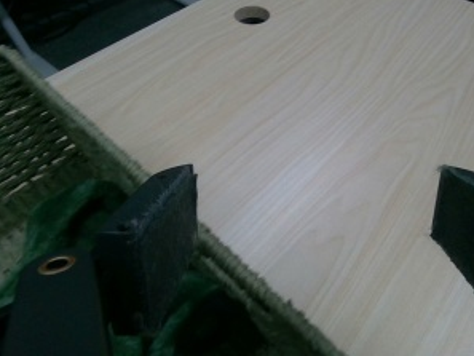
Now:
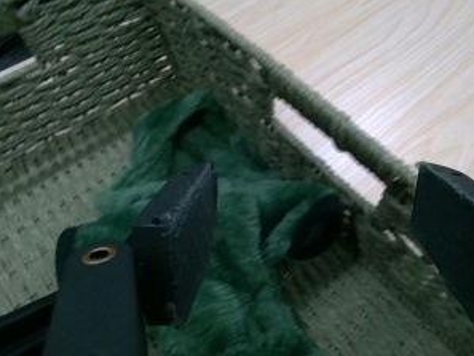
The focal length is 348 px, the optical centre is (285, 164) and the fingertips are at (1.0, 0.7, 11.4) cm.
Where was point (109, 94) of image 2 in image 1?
[3, 182]
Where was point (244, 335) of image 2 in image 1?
out of view
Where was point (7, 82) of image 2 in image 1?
out of view
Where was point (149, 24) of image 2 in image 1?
[40, 110]
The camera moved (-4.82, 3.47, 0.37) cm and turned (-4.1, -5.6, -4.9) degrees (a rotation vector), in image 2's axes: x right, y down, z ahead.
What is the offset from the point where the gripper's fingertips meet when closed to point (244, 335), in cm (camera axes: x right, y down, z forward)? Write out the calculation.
In image 1: out of view, so can't triangulate
Estimated depth ≈ 16.0 cm
Right of the camera = (x - centre x) × depth / focal length = (244 - 285) × 16.0 / 348 = -1.9 cm
Down from the camera = (y - centre y) × depth / focal length = (335 - 164) × 16.0 / 348 = 7.9 cm
Offset = (right, down, depth) - fingertips = (-1.9, 7.9, 16.0) - (1.0, 0.7, 11.4) = (-2.9, 7.2, 4.6) cm
If I closed now, would that point be between the fingertips? no
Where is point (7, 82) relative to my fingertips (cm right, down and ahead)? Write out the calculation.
In image 1: out of view, so can't triangulate
Estimated depth ≈ 23.8 cm
Right of the camera ≈ -19.3 cm
Down from the camera ≈ -5.7 cm
Offset = (right, down, depth) - fingertips = (-19.3, -5.7, 23.8) - (1.0, 0.7, 11.4) = (-20.3, -6.4, 12.4) cm
If I closed now, would that point be between the fingertips? no
